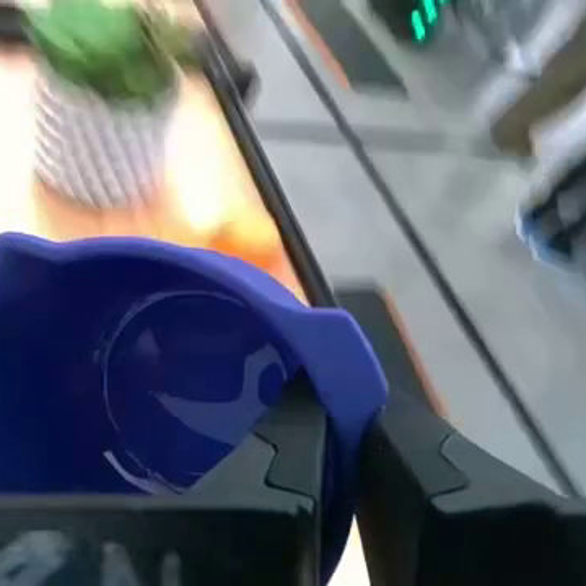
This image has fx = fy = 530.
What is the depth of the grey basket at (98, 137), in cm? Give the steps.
Real span ≈ 11.5 cm
Edges: (36, 134), (165, 146)
Apparent span = √((165 − 36)² + (146 − 134)²) = 130 px
Depth = focal length × real span / apparent span = 530 × 11.5 / 130 = 46.9 cm
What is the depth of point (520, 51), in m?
3.130
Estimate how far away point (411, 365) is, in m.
1.713
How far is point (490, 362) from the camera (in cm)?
189.1
